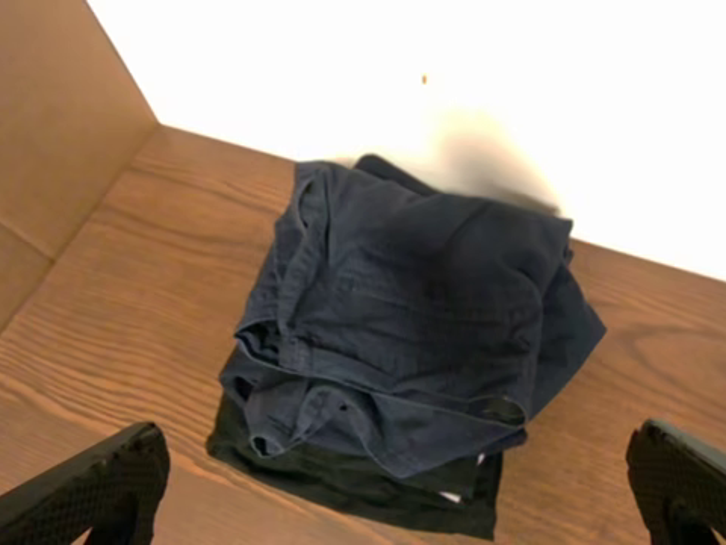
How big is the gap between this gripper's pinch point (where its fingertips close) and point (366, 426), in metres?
0.261

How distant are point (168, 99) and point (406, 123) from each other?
12.02 inches

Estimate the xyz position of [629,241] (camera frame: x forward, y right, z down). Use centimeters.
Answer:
(50.0, 28.4, -3.3)

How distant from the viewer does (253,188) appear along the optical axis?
0.600 m

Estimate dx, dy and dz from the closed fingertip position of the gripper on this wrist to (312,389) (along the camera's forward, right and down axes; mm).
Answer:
(255, -41, 49)

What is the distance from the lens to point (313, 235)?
41.4cm

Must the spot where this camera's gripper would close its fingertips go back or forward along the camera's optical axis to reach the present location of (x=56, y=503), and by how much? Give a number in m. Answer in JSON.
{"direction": "back", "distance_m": 0.026}

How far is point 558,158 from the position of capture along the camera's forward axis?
1.458 feet

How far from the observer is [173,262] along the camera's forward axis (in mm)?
561

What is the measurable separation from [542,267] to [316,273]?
18.8 cm

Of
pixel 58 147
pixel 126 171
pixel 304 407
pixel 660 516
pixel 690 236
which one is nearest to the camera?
pixel 660 516

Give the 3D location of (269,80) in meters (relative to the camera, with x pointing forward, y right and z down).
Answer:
(0.510, -0.094, -0.196)

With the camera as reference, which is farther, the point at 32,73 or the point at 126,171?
the point at 126,171

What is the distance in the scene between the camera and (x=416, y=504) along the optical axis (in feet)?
1.352

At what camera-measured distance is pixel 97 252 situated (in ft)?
1.890

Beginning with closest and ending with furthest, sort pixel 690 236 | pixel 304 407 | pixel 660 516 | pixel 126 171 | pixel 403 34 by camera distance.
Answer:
pixel 660 516
pixel 304 407
pixel 403 34
pixel 690 236
pixel 126 171

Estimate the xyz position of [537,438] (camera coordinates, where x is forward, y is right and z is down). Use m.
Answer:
(0.441, 0.161, 0.153)

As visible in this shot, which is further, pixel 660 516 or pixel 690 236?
pixel 690 236

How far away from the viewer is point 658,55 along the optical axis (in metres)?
0.330

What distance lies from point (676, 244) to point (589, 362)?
6.02 inches

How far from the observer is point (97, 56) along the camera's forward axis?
53.8cm

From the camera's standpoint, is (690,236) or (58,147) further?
(58,147)

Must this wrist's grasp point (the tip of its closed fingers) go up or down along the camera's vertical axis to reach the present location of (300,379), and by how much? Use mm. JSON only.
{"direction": "down", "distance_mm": 43}

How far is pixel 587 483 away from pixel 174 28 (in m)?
0.580

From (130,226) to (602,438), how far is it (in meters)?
0.552

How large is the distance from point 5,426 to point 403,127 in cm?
47.9

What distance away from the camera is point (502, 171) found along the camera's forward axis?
48.8 cm
